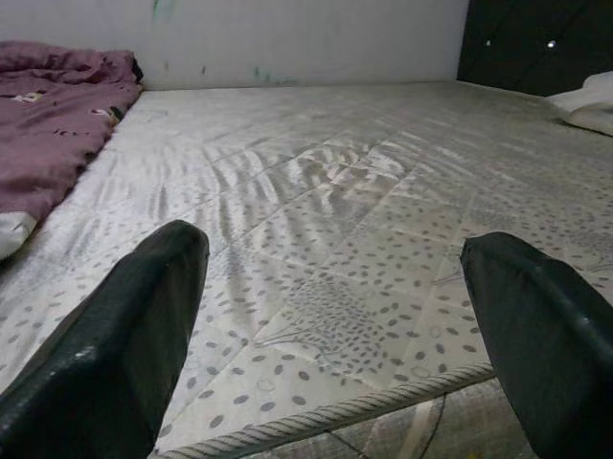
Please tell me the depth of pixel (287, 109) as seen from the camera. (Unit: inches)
roughly 41.3 in
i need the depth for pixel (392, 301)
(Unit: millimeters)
roughly 314 mm
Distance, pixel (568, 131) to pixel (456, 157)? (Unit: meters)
roughly 0.407 m
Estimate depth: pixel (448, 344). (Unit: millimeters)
roughly 271 mm
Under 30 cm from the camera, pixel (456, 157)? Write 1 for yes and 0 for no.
0
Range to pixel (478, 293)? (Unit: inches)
roughly 3.8 in
